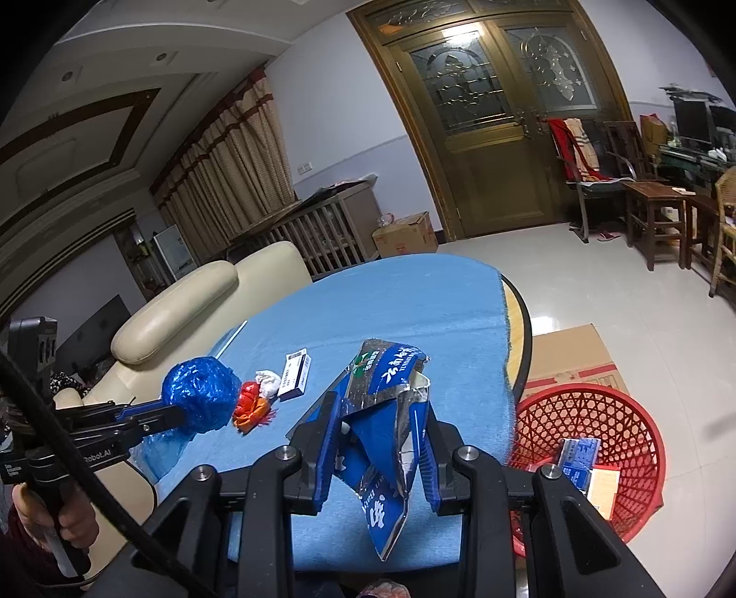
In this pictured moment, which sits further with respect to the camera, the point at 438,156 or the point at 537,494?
the point at 438,156

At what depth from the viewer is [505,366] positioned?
0.329 metres

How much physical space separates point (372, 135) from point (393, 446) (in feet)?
9.316

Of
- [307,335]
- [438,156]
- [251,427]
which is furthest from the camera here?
[438,156]

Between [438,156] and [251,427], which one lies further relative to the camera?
[438,156]

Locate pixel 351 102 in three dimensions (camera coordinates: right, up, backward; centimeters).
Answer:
(-20.3, 211.1, -211.0)

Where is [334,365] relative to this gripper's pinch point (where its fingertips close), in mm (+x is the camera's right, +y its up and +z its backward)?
(-70, -44, -368)

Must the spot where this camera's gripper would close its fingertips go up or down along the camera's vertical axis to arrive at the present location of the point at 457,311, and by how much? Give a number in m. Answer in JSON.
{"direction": "up", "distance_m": 0.054}

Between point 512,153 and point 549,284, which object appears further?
point 512,153

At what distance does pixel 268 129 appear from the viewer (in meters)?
2.486

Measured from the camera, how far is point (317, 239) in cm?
240.4

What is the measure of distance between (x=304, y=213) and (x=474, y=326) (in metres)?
2.192

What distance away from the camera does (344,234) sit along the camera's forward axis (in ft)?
7.490

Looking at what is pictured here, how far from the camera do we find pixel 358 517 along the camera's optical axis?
23.6 centimetres

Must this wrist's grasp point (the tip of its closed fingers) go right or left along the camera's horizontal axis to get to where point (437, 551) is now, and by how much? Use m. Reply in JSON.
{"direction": "right", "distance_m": 0.062}

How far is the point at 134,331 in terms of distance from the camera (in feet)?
2.029

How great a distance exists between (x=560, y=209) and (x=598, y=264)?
0.997m

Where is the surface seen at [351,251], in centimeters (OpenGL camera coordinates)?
(-18.1, 59.9, -236.6)

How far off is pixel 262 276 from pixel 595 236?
2380 mm

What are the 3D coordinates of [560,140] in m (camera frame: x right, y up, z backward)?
(1.563, 1.504, -1.579)

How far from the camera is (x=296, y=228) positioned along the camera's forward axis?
2389mm

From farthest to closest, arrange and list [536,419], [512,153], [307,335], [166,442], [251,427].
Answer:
[512,153] > [307,335] > [251,427] > [536,419] > [166,442]

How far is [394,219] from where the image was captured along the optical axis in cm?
269.7

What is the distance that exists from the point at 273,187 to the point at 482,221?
2.406m

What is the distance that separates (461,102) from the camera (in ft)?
6.087

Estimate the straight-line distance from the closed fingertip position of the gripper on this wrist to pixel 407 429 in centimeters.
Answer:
3.8

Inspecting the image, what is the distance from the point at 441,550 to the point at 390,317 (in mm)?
433
